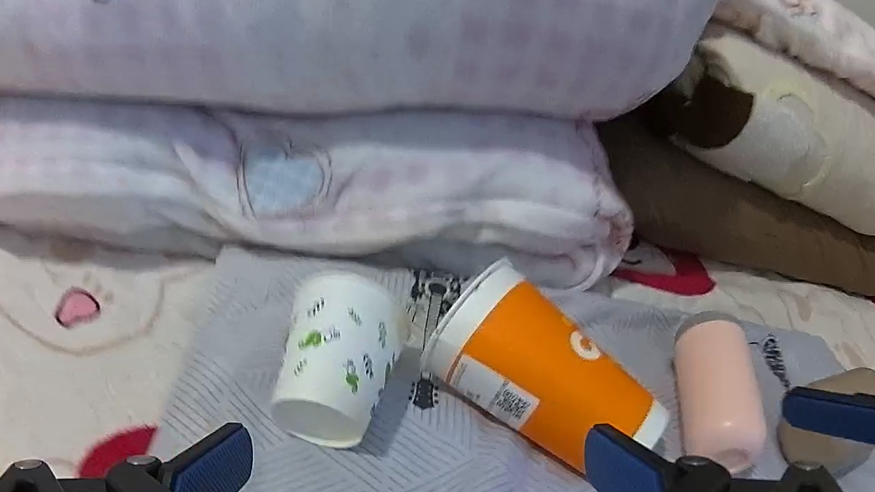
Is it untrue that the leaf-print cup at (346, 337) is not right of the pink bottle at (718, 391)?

No.

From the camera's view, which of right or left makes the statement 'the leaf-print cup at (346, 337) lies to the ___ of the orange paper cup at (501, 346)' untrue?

Right.

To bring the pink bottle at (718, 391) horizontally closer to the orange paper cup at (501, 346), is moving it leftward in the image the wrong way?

No.

